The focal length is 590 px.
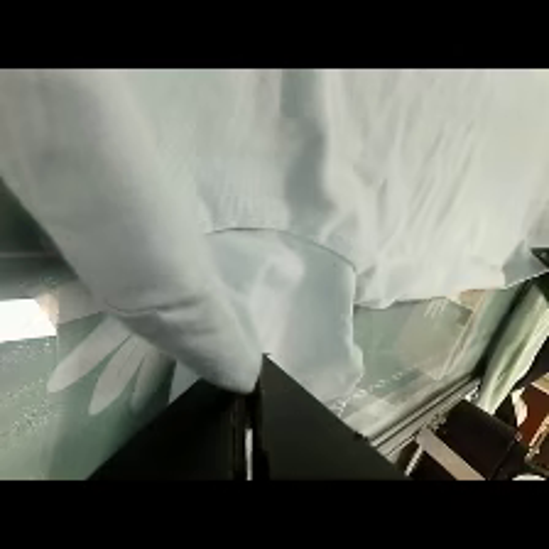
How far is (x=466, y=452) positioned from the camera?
0.615m

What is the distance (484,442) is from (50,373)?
0.563 meters

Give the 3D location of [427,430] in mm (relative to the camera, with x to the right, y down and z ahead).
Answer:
(179, 153, 615)

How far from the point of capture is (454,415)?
0.658 metres

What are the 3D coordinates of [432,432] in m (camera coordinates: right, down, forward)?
(0.186, 0.157, 0.621)

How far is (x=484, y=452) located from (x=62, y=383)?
54.9 cm

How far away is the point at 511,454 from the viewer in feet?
2.012

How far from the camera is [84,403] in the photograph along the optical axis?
0.598 feet

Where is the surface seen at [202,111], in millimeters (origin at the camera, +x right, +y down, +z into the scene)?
(-15, -48, 164)

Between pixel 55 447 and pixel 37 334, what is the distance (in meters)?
0.047

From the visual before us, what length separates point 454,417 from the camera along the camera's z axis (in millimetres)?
655

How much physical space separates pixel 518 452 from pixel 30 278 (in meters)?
0.604

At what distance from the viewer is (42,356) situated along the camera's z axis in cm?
15.9

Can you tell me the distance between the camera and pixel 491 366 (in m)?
0.769

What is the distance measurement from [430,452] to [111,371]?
0.495 meters

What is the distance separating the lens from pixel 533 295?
28.78 inches

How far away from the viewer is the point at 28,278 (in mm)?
143
